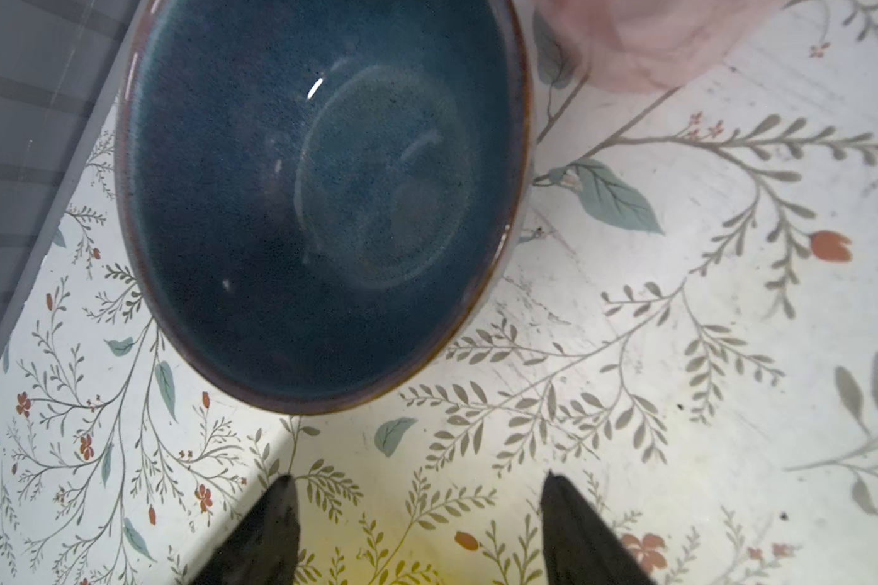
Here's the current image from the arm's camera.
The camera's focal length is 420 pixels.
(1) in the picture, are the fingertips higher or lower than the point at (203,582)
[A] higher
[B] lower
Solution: A
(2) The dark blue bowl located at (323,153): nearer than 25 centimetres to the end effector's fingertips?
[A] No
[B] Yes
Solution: B
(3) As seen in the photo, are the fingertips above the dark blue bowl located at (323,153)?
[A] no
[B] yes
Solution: A
